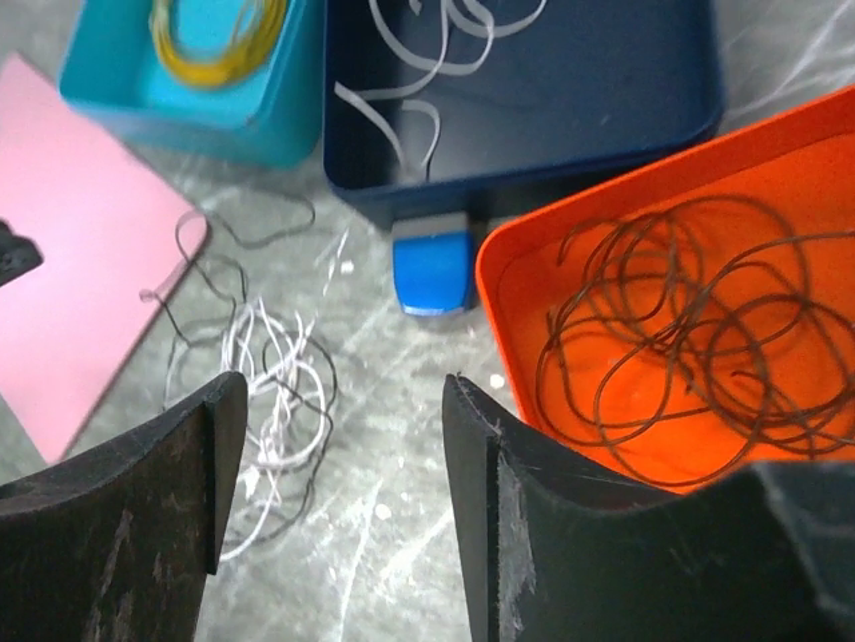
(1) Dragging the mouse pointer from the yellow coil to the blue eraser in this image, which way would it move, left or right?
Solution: right
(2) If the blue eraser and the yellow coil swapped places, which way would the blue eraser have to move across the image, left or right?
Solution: left
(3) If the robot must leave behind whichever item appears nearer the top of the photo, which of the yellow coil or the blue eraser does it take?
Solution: the blue eraser
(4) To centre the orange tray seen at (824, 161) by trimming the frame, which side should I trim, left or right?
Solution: left
